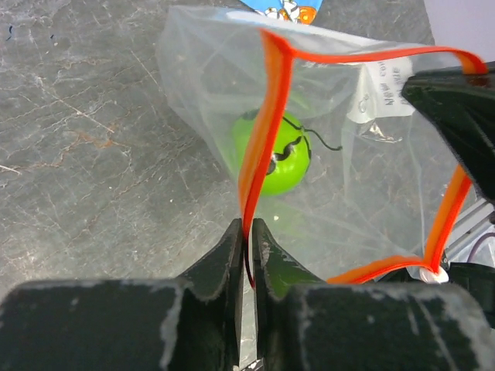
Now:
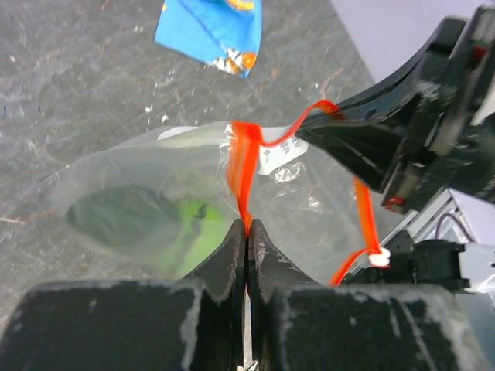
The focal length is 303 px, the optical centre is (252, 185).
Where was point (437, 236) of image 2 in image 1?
[471, 256]
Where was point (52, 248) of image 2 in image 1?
[51, 207]
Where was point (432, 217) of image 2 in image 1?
[470, 230]
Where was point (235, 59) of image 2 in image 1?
[291, 13]
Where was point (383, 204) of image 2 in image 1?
moved
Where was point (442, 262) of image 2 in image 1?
[487, 293]
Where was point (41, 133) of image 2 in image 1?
[51, 67]
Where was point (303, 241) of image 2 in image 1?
[330, 237]
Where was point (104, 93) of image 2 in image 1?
[132, 30]
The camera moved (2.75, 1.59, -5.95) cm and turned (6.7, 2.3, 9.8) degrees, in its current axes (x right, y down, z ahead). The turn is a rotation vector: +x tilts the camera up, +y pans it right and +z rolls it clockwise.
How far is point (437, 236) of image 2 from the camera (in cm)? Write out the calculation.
Same point in image 1: (471, 256)
Lens distortion: small
Without the rotation = (471, 256) rotated by (-6.7, -2.3, -9.8) degrees = (470, 254)
Shift in x = 470 − 437 = 33 px
Pixels from centre = 470 − 252 = 218 px
Depth = (focal length × move right − pixels from centre × move ahead) ÷ shift = (303 × 2.75 − 218 × (-5.95)) ÷ 33 = (833.25 − (-1297.1)) ÷ 33 = 2130.35 ÷ 33 = 64.6 cm
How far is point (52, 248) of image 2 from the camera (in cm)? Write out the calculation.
Same point in image 1: (51, 207)
Lens distortion: small
Without the rotation = (51, 207) rotated by (-6.7, -2.3, -9.8) degrees = (38, 281)
Shift in y = 281 − 248 = 33 px
Pixels from centre = 281 − 185 = 96 px
Depth = (focal length × move down − pixels from centre × move ahead) ÷ shift = (303 × 1.59 − 96 × (-5.95)) ÷ 33 = (481.77 − (-571.2)) ÷ 33 = 1052.97 ÷ 33 = 31.9 cm
